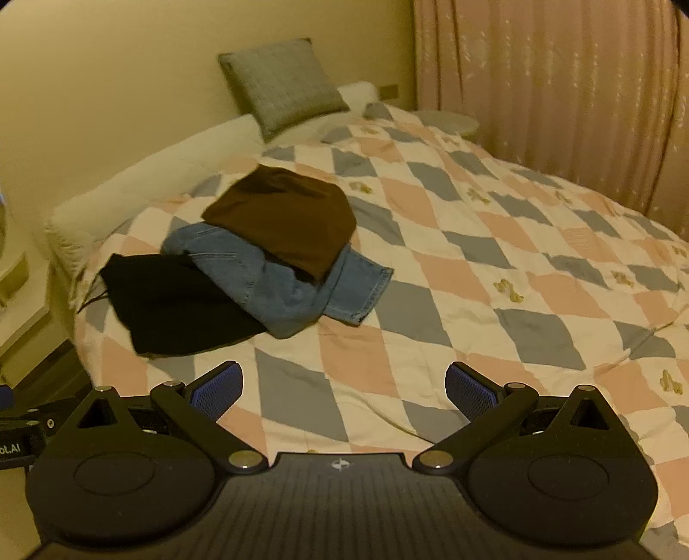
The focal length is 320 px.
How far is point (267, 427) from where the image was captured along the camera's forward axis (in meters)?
0.457

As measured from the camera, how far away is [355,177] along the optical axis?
881mm

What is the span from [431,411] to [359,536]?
47.5 cm

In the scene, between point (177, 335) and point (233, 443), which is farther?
point (177, 335)

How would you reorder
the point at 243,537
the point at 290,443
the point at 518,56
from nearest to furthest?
the point at 243,537, the point at 290,443, the point at 518,56

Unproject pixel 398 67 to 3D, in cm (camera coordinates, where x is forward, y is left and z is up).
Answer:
(149.4, -30.1, 132.3)

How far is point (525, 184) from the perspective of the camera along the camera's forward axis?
90.3 cm

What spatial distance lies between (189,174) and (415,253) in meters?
0.749

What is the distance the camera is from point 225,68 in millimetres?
930

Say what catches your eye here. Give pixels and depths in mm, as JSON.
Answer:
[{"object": "diamond-patterned quilt", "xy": [495, 276], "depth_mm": 646}, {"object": "grey cushion", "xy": [284, 86], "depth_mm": 985}, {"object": "white bolster", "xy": [172, 168], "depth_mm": 873}]

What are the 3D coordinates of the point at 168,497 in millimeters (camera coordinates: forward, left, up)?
(42, 31, -35)

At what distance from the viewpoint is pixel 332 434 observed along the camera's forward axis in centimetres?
44.8

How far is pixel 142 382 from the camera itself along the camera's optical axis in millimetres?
513

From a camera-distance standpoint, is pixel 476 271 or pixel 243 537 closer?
pixel 243 537

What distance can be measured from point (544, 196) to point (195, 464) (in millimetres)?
1094

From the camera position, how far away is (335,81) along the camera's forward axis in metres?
1.296

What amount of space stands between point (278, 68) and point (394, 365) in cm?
111.7

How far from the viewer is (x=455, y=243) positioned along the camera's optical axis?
0.726 metres
